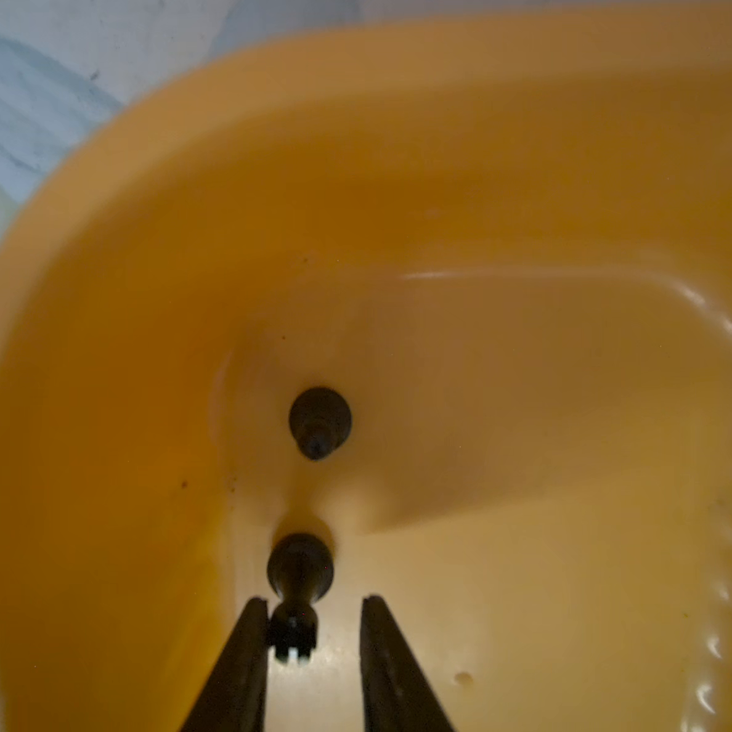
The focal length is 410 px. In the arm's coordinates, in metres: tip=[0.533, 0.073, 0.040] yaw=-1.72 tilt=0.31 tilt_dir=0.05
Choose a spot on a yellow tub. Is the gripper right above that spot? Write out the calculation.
Yellow tub: pixel (680, 283)
Spot straight below the gripper: (309, 620)
Error right in the image: about 0.085 m
Error up in the image: about 0.070 m
Image right, in the arm's axes = (cos(yaw), sin(yaw)) = (cos(-1.72), sin(-1.72)) = (-0.149, -0.989)
Image up, in the arm's axes = (-sin(yaw), cos(yaw)) = (0.989, -0.149)
Move = error right * image right + error up * image up = 0.085 * (-0.149, -0.989) + 0.070 * (0.989, -0.149) = (0.057, -0.094) m
Target = tip + move = (0.533, 0.073) + (0.057, -0.094) = (0.590, -0.021) m
Distance to move = sqrt(0.057^2 + (-0.094)^2) = 0.110 m
Lined up (within 0.02 m)? 0.110 >= 0.02, so no
